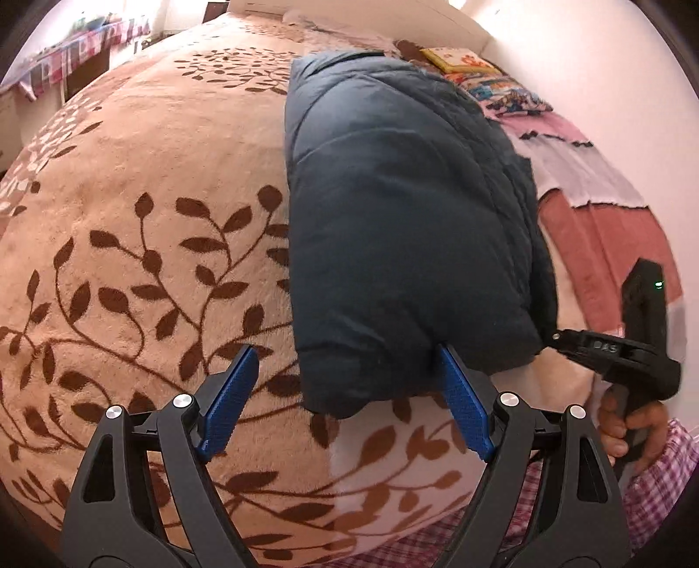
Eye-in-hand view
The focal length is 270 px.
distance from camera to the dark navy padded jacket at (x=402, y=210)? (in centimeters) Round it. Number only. 11
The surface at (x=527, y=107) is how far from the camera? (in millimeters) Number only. 724
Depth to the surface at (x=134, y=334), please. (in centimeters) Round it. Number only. 12
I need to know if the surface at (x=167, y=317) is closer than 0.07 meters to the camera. no
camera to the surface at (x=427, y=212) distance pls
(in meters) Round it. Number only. 0.12
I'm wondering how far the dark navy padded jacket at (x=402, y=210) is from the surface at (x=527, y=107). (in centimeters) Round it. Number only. 115
